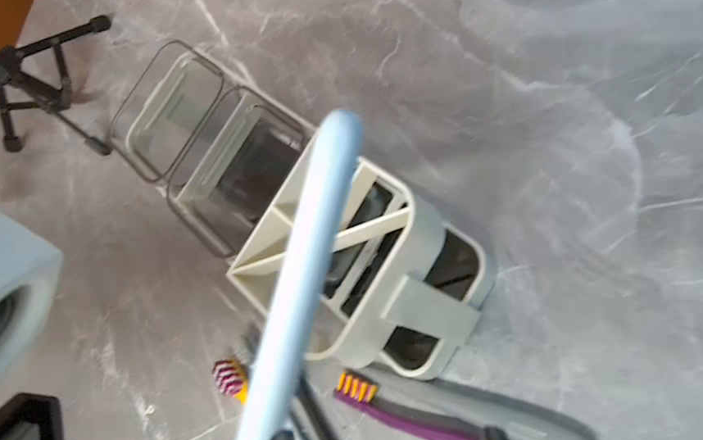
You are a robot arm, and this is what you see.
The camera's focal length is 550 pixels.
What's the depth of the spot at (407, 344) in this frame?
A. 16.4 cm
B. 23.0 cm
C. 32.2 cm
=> C. 32.2 cm
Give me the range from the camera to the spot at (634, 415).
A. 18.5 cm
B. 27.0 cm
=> B. 27.0 cm
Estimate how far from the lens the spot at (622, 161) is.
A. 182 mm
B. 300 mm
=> B. 300 mm
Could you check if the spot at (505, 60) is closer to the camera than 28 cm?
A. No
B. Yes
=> A. No
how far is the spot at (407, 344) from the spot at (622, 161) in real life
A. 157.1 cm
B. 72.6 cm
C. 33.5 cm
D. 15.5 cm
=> D. 15.5 cm
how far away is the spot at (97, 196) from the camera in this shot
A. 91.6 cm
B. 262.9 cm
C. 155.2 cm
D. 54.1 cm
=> D. 54.1 cm
